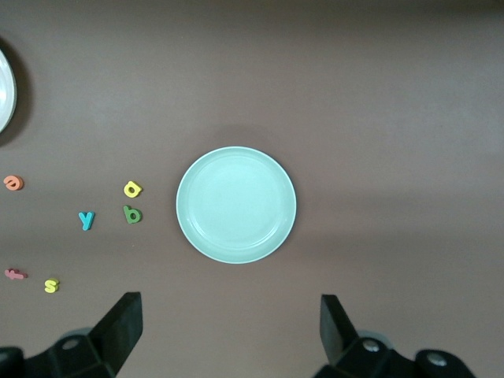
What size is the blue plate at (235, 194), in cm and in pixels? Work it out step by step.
Real span ≈ 19.8 cm
Edges: (176, 205), (295, 205)
Span in the image = 295 − 176 = 119 px
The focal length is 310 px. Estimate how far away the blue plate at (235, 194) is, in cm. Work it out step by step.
Distance = focal length × real span / span in the image = 310 × 19.8 / 119 = 51.6 cm
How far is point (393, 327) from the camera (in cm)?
56.5
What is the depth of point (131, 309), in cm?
13.6
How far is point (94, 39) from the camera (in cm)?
49.0
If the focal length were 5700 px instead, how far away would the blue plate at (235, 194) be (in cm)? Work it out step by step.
Distance = focal length × real span / span in the image = 5700 × 19.8 / 119 = 948.4 cm
